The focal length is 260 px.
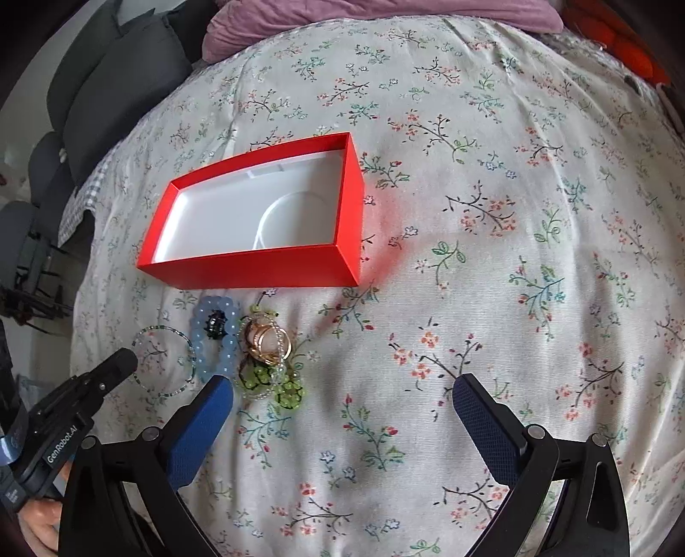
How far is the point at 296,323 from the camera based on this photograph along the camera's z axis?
0.599 feet

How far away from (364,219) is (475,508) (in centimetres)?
22.1

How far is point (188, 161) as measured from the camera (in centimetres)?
27.5

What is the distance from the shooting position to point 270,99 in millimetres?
248

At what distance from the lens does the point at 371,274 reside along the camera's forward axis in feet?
0.583

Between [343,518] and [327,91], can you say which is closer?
[343,518]

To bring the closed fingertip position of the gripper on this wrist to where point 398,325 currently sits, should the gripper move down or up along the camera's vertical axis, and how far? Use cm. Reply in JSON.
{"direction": "up", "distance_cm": 2.2}

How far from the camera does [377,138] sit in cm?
20.6

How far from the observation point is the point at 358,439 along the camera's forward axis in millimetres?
151

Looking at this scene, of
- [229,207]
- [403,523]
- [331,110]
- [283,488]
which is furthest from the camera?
[331,110]

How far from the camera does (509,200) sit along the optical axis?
160 mm

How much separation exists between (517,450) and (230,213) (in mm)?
220

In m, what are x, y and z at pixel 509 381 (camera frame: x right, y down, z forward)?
(0.102, 0.050, 0.135)

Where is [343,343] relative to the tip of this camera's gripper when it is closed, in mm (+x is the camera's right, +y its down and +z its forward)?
(-2, -10, 38)

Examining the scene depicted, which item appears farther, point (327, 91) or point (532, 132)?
point (327, 91)

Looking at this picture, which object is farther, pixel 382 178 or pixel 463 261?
pixel 382 178

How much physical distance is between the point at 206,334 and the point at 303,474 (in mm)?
137

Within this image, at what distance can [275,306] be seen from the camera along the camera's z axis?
0.621ft

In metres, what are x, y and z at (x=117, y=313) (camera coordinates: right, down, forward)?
(-0.295, 0.016, 0.249)

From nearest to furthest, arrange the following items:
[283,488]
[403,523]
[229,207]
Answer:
1. [403,523]
2. [283,488]
3. [229,207]

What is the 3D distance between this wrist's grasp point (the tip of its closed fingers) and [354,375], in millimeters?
34

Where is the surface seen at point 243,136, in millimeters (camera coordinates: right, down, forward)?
(-120, -197, 254)

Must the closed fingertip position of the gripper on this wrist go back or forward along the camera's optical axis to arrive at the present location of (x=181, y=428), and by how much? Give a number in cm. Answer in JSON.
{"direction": "back", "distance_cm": 6.2}

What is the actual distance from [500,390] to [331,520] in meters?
0.142

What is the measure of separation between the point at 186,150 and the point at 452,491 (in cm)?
48.3

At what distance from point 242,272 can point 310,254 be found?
60 millimetres

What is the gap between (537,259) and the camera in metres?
0.144
